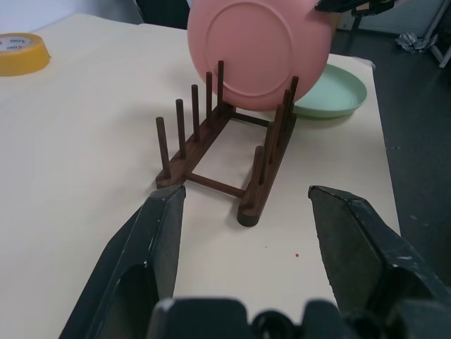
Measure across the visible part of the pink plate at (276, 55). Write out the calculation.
Real size ~ 15.7 cm
Edges: (191, 55), (328, 55)
Size in the image = 328 - 191 = 137 px
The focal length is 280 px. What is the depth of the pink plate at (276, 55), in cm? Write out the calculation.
Depth = focal length * real size / size in the image = 280 * 15.7 / 137 = 32.1 cm
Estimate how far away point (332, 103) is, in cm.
45.2
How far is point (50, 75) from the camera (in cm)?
47.2
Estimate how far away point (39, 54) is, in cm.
48.3
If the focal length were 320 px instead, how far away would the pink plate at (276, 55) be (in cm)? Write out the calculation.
Depth = focal length * real size / size in the image = 320 * 15.7 / 137 = 36.7 cm
